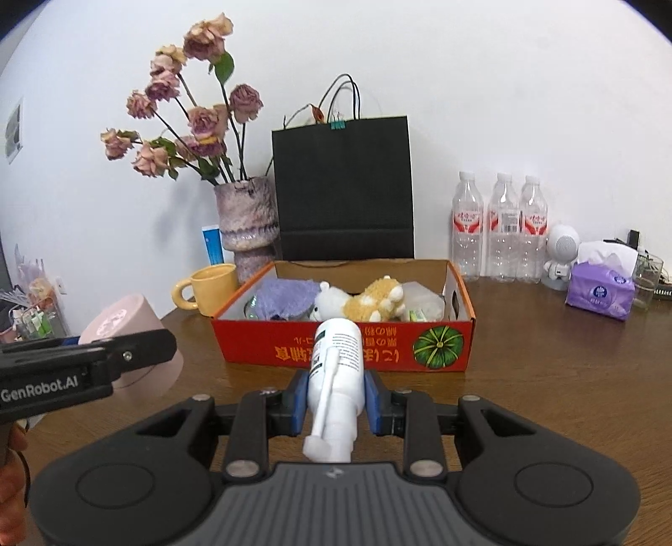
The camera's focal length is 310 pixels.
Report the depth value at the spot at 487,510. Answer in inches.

1.6 in

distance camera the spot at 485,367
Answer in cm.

35.6 cm

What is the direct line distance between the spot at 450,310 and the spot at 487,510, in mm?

466 mm

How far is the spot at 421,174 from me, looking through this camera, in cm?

59.5 cm

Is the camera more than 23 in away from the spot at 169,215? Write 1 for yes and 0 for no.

1

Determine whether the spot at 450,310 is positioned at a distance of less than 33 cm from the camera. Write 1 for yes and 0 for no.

0

